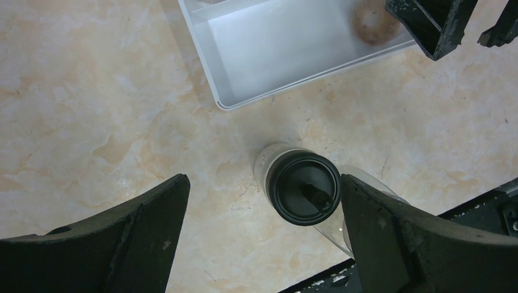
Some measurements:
Question: Looking at the image, is the black lid located at [303, 188] situated on the gripper's left or right?
Answer: right

